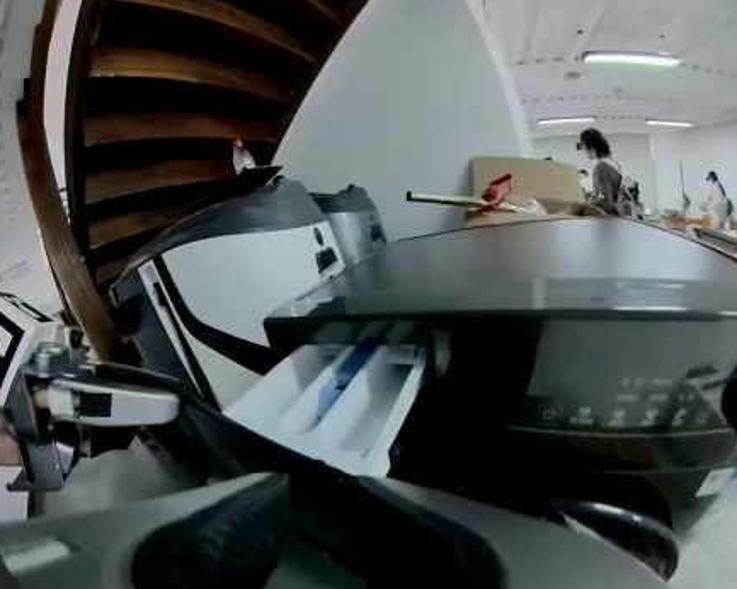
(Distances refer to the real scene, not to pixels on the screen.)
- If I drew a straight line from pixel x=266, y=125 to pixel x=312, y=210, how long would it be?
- 4.3 ft.
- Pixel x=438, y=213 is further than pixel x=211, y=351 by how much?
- 3.4 ft.
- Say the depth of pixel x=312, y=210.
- 2.4 ft.
